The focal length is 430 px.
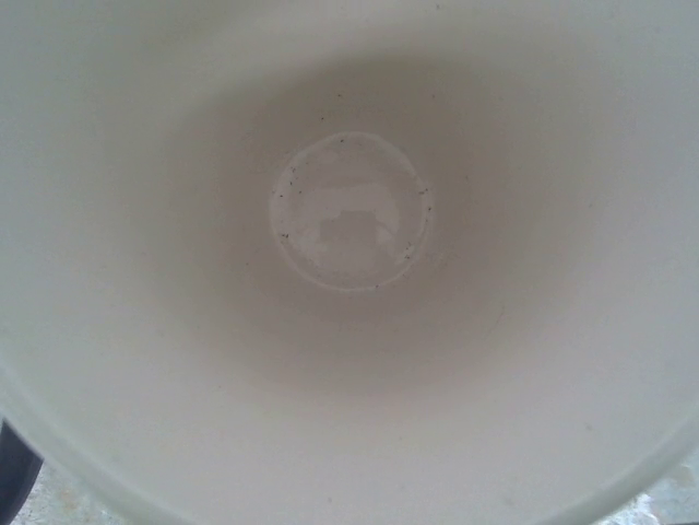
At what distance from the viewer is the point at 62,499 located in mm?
160

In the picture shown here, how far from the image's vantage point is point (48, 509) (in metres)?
0.16

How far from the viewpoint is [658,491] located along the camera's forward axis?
152 mm
